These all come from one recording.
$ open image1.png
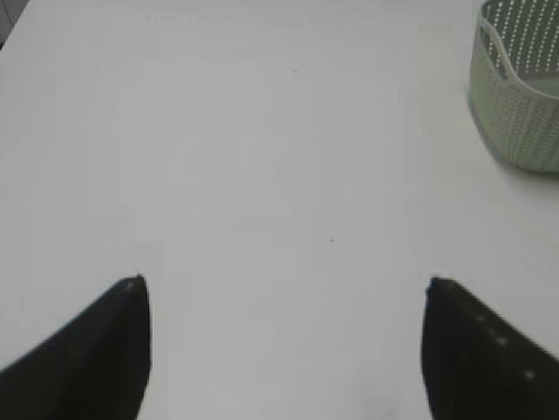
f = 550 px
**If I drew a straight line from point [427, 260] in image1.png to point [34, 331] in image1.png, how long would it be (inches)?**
11.2

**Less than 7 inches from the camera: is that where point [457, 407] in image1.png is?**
yes

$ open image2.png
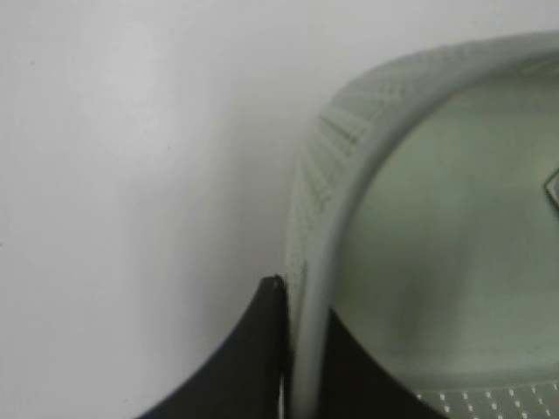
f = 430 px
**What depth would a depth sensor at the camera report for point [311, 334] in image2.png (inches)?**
3.5

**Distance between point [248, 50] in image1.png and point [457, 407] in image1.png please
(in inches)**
21.3

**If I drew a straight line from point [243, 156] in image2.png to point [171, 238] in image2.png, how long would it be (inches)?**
2.3

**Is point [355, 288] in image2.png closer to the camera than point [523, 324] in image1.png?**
yes

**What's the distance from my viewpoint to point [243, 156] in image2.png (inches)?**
8.9

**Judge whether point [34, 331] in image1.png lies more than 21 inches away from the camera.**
no

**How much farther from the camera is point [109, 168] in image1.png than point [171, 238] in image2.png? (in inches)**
9.8

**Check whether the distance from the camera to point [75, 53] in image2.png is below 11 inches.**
yes

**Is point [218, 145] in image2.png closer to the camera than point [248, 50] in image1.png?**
yes

